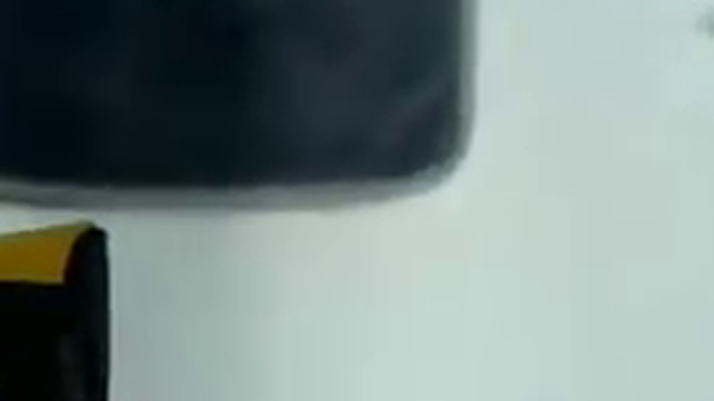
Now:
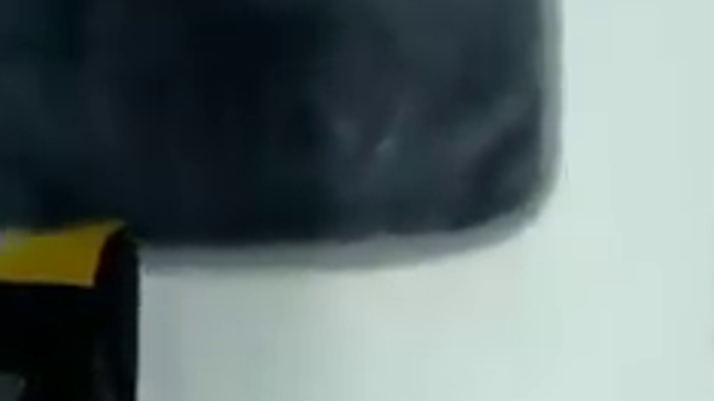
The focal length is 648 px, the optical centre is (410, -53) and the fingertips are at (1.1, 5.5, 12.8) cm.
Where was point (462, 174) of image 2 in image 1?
[393, 136]
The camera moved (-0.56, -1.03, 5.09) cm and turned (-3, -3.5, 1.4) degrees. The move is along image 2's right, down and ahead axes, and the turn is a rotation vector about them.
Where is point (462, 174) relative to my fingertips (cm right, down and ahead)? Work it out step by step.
In image 1: (393, 136)
Lens distortion: small
Corrected for the turn = (393, 136) rotated by (3, 3.5, -1.4) degrees = (437, 100)
Shift in y = 100 − 174 = -74 px
Pixels from centre = 100 − (-53) = 153 px
Depth = (focal length × move down − pixels from centre × move ahead) / shift = (648 × (-1.03) − 153 × 5.09) / (-74) = (-667.44 − 778.77) / (-74) = -1446.21 / (-74) = 19.5 cm
Right of the camera ≈ 1.6 cm
Down from the camera ≈ 7.2 cm
Offset = (right, down, depth) − fingertips = (1.6, 7.2, 19.5) − (1.1, 5.5, 12.8) = (0.5, 1.7, 6.7) cm
Would the fingertips close on that exact spot? no
